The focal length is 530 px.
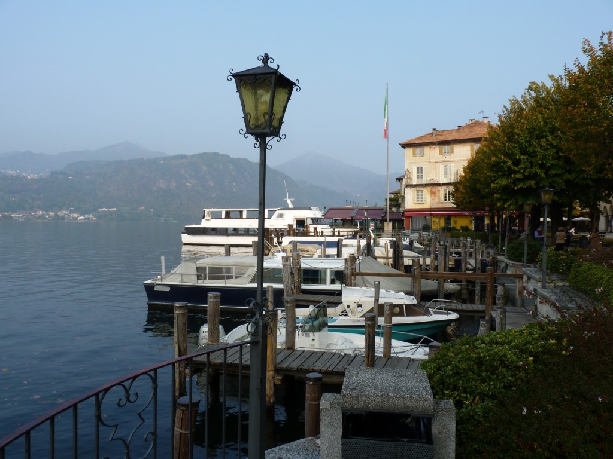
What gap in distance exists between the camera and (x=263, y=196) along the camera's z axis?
533 cm

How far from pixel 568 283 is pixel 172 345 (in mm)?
14723

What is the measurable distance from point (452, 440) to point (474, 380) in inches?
45.7

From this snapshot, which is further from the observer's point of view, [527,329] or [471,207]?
[471,207]

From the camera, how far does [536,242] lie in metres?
27.8

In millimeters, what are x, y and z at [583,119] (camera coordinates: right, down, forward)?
(10955, -4347, 20875)

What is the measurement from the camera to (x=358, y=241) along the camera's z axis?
123ft

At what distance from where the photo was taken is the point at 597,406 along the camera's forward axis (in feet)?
16.3

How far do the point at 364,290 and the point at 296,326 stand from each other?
4.70 metres

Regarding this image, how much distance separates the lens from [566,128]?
22859mm

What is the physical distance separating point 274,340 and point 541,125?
23.6 m

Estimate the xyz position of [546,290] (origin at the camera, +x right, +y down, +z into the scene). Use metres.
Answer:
(7.80, 2.00, 17.17)

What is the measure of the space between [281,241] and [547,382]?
138 ft

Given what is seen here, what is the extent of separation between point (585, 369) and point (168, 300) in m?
22.7

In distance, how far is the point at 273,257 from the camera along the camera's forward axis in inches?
1122

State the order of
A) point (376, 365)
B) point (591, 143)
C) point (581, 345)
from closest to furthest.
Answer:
point (581, 345), point (376, 365), point (591, 143)

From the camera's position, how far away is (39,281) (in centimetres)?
3897

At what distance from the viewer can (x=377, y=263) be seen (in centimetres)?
2558

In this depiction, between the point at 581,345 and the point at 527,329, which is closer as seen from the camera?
the point at 581,345

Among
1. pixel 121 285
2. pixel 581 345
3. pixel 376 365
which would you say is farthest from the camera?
pixel 121 285

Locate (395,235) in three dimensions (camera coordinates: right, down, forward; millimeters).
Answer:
(8705, 553, 51312)

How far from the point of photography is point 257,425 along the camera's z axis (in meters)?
5.12

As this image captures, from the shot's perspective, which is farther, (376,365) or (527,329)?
(376,365)
